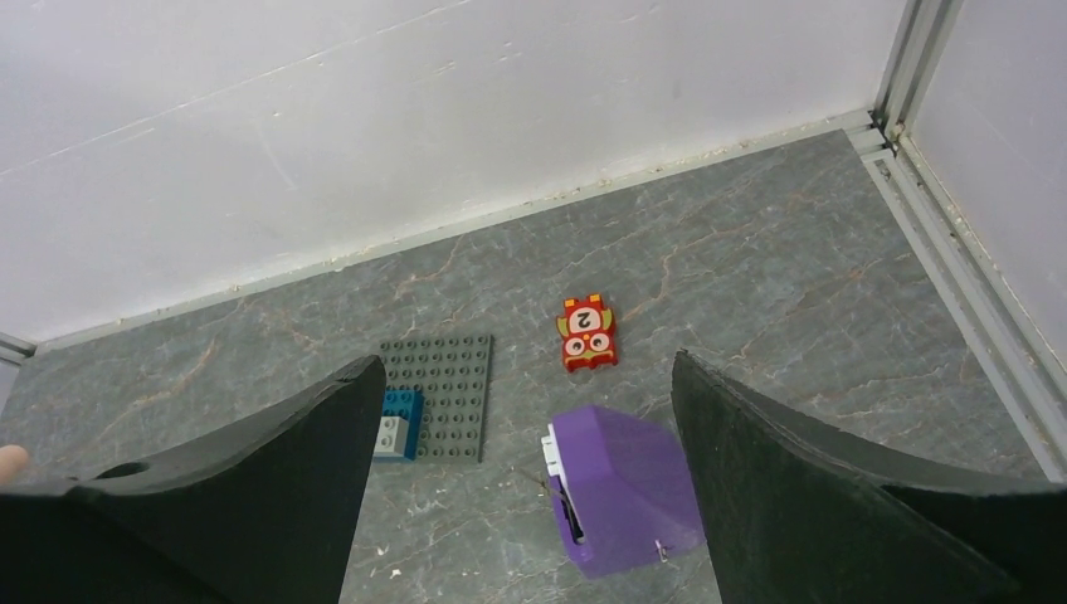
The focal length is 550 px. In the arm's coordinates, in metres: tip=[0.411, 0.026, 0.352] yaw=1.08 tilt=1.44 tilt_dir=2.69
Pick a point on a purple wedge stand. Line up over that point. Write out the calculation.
Purple wedge stand: at (613, 456)
Where the gripper would land: (621, 493)
Gap right in the image: about 0.001 m
Gap up in the image: about 0.014 m
Image right, in the arm's axes = (cos(yaw), sin(yaw)) = (cos(1.08), sin(1.08)) = (0.471, 0.882)
Image up, in the arm's axes = (-sin(yaw), cos(yaw)) = (-0.882, 0.471)
Move = gap right * image right + gap up * image up = 0.001 * (0.471, 0.882) + 0.014 * (-0.882, 0.471) = (-0.012, 0.007) m
New position = tip + move = (0.411, 0.026) + (-0.012, 0.007) = (0.399, 0.033) m
Length of the move = sqrt((-0.012)^2 + 0.007^2) = 0.014 m
Lined up before moving (within 0.02 m)? 0.014 < 0.02, so yes
